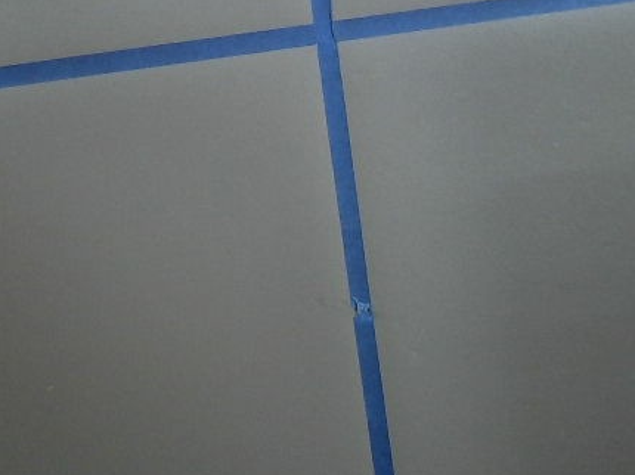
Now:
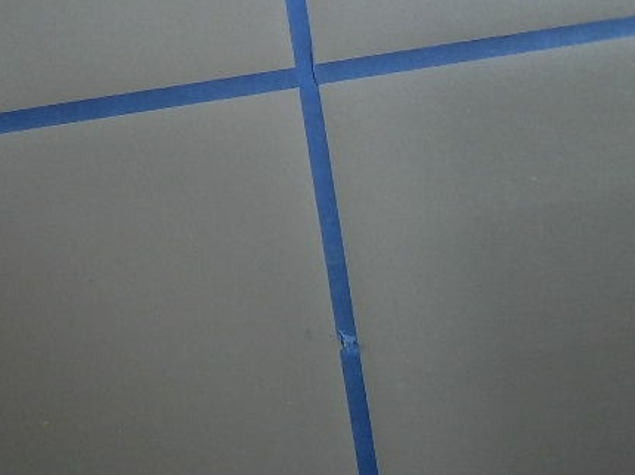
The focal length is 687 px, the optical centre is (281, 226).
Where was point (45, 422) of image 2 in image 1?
[49, 386]
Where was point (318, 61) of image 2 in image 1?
[337, 17]
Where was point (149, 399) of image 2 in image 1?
[157, 364]
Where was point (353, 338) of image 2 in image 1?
[367, 305]
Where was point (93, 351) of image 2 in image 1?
[100, 314]
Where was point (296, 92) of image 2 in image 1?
[313, 49]
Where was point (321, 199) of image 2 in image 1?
[337, 162]
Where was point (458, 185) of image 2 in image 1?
[479, 149]
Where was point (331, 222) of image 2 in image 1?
[347, 185]
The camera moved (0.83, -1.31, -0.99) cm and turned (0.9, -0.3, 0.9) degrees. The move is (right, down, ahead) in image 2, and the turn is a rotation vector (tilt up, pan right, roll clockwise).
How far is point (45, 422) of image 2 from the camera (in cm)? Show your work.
In image 1: (49, 386)
Lens distortion: small
Corrected for the turn = (49, 386) rotated by (-0.9, 0.3, -0.9) degrees = (55, 401)
Shift in y = 401 - 422 = -21 px
Pixels from centre = 401 - 226 = 175 px
Depth = (focal length × move down - pixels from centre × move ahead) / shift = (687 × (-1.31) - 175 × (-0.99)) / (-21) = (-899.97 - (-173.25)) / (-21) = -726.72 / (-21) = 34.6 cm
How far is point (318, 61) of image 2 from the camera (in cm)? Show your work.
In image 1: (337, 17)
Lens distortion: small
Corrected for the turn = (337, 17) rotated by (-0.9, 0.3, -0.9) degrees = (337, 28)
Shift in y = 28 - 61 = -33 px
Pixels from centre = 28 - 226 = -198 px
Depth = (focal length × move down - pixels from centre × move ahead) / shift = (687 × (-1.31) - (-198) × (-0.99)) / (-33) = (-899.97 - 196.02) / (-33) = -1095.99 / (-33) = 33.2 cm
